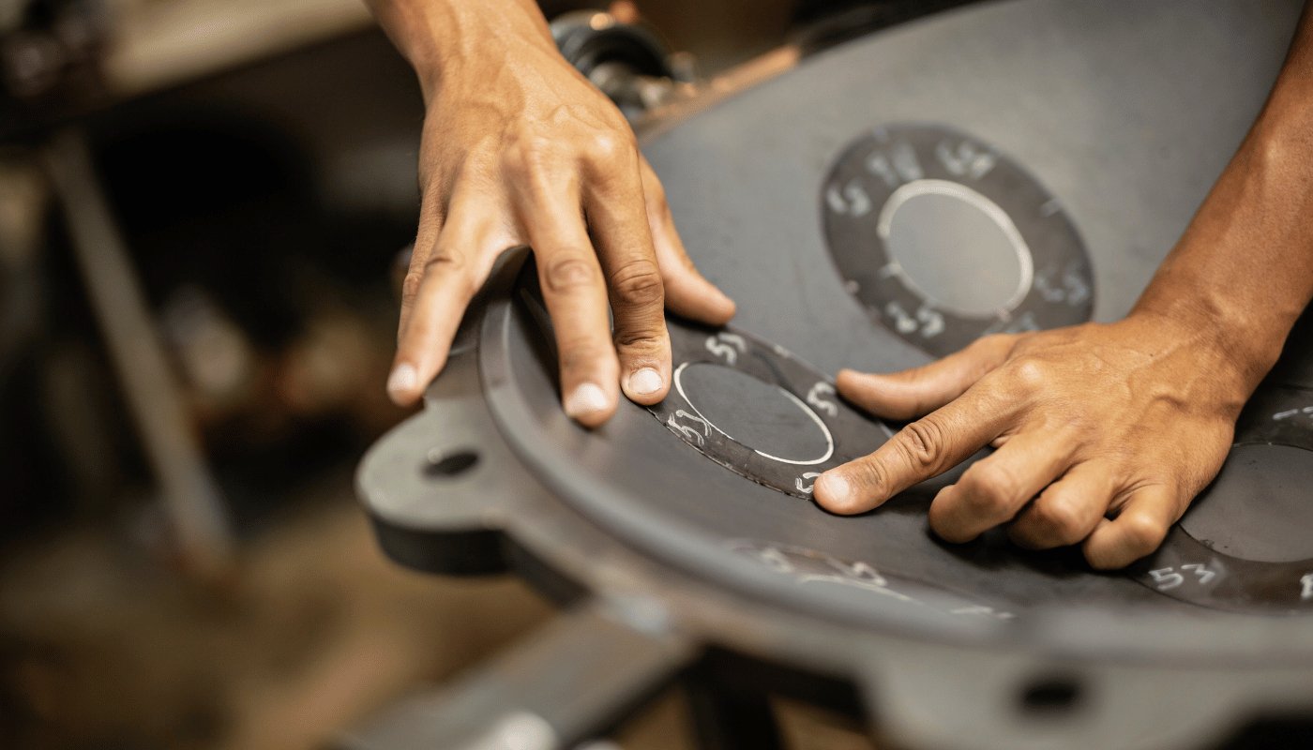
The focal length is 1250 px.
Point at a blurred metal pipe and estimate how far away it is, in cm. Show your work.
Location: (140, 360)
Opposite edges: (56, 136), (218, 573)
Size in pixels = √((218 − 56)² + (573 − 136)²) = 466 px
Actual size ≈ 42.0 cm
Distance from the camera = focal length × actual size ÷ size in pixels = 1250 × 42.0 ÷ 466 = 112.7 cm
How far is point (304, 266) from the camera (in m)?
1.324
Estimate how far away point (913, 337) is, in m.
0.559
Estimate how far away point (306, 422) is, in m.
1.332
